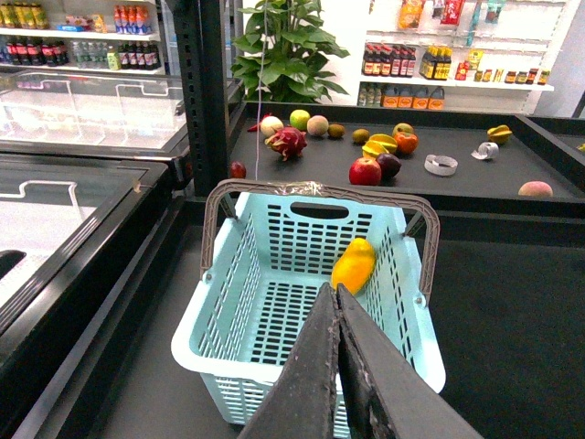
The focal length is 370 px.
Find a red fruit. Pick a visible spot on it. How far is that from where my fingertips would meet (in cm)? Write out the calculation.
Where the fingertips would meet: at (324, 300), depth: about 10.2 cm
Red fruit: at (289, 142), depth: about 123.1 cm
Forward = object depth - fingertip depth = 123.1 - 10.2 = 112.9 cm
Right of the fingertips: about -2.0 cm
Down from the fingertips: about -29.7 cm
Total distance = sqrt(forward^2 + right^2 + down^2) = sqrt(112.9^2 + (-2.0)^2 + (-29.7)^2) = 116.8 cm
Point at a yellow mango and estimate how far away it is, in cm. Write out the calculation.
Position in the image: (354, 267)
Opposite edges: (341, 258), (368, 276)
Size in the image = sqrt((368 - 341)^2 + (276 - 258)^2) = 32 px
Physical size: about 6.1 cm
Distance from the camera = focal length * physical size / size in the image = 370 * 6.1 / 32 = 70.5 cm
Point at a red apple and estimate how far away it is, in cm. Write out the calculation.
Position in the image: (364, 171)
Opposite edges: (349, 171), (381, 171)
Size in the image = 381 - 349 = 32 px
Physical size: about 9.5 cm
Distance from the camera = focal length * physical size / size in the image = 370 * 9.5 / 32 = 109.8 cm
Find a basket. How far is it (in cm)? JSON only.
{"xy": [271, 256], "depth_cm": 75.3}
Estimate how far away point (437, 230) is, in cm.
43.8
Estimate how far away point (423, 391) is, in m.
0.065
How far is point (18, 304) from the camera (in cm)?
48.2
